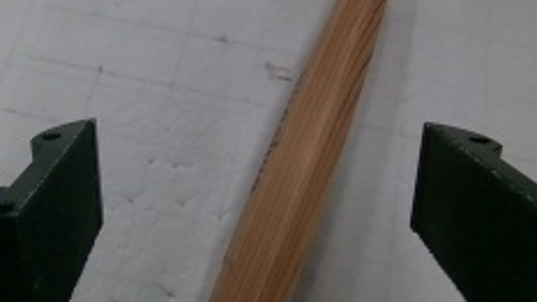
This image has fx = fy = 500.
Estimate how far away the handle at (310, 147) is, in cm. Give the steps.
Real size ≈ 1.7 cm
Edges: (276, 134), (338, 158)
Size in the image = √((338 - 276)² + (158 - 134)²) = 66 px
Distance = focal length · real size / size in the image = 500 · 1.7 / 66 = 12.9 cm
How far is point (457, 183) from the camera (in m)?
0.088
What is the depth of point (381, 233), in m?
0.137
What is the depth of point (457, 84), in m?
0.154
